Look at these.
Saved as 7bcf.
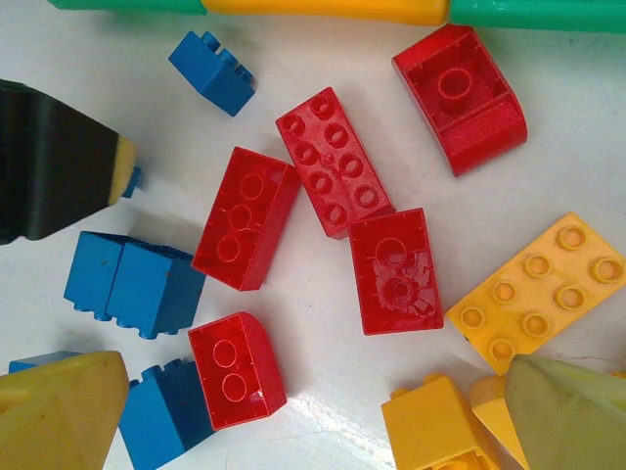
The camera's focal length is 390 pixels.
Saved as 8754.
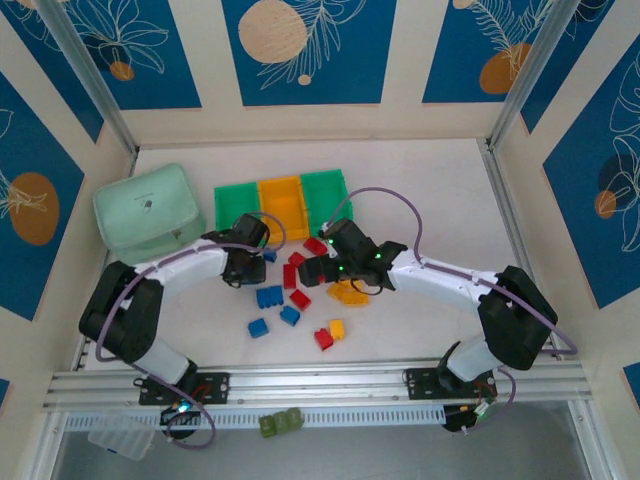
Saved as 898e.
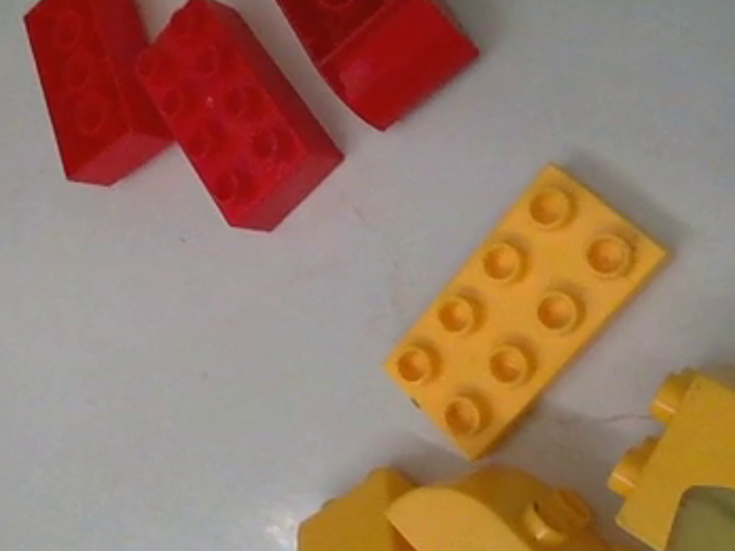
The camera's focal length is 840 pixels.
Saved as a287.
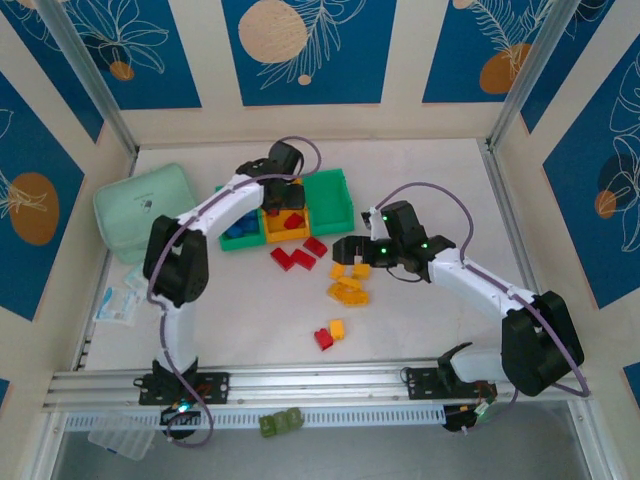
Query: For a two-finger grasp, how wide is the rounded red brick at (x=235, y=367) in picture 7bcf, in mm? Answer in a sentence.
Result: The rounded red brick at (x=235, y=367) in picture 7bcf is approximately 37 millimetres in width.
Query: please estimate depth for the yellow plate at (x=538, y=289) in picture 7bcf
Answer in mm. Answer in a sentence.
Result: In camera coordinates, the yellow plate at (x=538, y=289) in picture 7bcf has a depth of 149 millimetres.
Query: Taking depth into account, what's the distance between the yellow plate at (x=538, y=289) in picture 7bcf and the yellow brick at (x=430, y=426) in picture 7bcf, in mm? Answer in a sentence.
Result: The yellow plate at (x=538, y=289) in picture 7bcf and the yellow brick at (x=430, y=426) in picture 7bcf sit about 68 millimetres from each other.
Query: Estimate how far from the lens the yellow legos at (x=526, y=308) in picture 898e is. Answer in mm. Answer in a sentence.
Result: As far as I can tell, the yellow legos at (x=526, y=308) in picture 898e is 184 millimetres from the camera.
